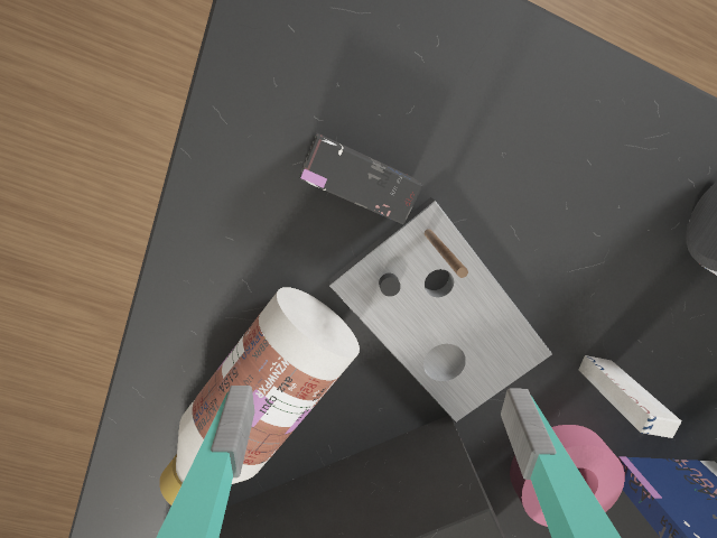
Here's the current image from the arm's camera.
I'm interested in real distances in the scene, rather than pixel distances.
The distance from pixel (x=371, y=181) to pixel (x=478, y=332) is 4.2 inches.
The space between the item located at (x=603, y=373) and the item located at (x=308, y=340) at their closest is 5.5 inches.
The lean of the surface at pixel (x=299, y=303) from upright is 0 degrees.
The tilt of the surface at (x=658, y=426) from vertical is 90 degrees.
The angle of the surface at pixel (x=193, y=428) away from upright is 37 degrees.
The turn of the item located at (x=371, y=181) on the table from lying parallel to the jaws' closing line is 23 degrees.
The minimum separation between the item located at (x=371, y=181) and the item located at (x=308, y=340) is 2.2 inches.
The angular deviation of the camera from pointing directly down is 20 degrees.
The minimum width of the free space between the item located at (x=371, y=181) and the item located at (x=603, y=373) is 5.8 inches.
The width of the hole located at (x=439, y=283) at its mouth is 0.6 inches.
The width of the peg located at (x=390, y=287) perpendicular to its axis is 0.4 inches.
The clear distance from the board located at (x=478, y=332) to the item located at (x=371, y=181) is 0.2 inches.
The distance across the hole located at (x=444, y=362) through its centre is 0.9 inches.
